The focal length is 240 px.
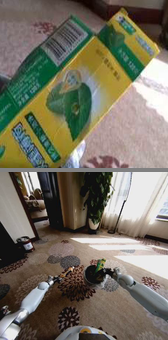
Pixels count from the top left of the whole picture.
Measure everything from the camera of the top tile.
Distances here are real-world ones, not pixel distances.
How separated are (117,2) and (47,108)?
1.880 metres

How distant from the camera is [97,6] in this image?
1.997 metres

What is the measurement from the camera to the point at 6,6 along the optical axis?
5.379 ft

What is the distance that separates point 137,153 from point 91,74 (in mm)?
691

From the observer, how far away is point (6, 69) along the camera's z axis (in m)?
1.003

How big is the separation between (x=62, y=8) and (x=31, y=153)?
181.8cm

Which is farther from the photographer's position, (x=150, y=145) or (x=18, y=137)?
(x=150, y=145)

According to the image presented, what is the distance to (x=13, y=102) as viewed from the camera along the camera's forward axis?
0.156 m

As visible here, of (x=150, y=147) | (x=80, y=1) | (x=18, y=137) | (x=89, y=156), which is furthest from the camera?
(x=80, y=1)

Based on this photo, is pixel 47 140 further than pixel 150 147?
No

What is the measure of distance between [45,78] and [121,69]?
51 millimetres

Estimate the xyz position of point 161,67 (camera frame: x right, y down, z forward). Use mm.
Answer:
(438, -67, 1422)

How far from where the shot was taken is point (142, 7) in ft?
6.865

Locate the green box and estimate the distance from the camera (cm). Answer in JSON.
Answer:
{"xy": [46, 118], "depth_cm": 15.8}

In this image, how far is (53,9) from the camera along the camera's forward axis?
1.849m

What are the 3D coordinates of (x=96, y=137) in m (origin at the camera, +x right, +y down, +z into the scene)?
(0.041, 0.137, 0.818)

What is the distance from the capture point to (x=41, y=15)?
166.2 centimetres

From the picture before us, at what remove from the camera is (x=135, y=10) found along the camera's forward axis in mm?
2054
